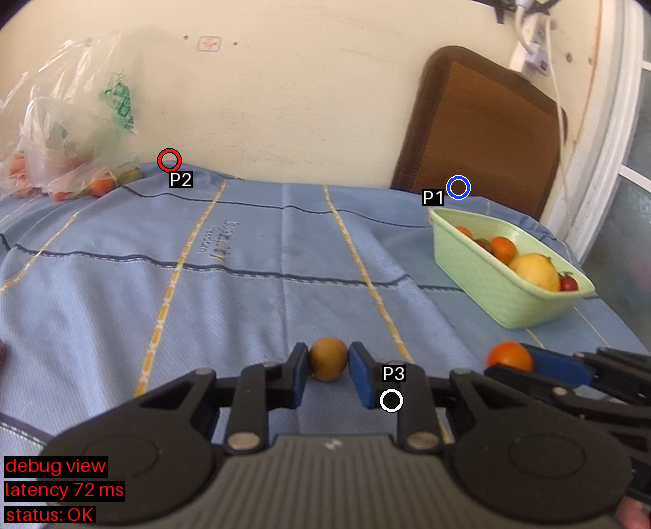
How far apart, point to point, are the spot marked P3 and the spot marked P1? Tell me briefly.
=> roughly 50.1 centimeters
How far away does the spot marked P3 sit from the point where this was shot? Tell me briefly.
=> It's about 10.2 centimeters away.
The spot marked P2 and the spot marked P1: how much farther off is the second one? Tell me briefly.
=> Roughly 9.4 centimeters farther from the camera.
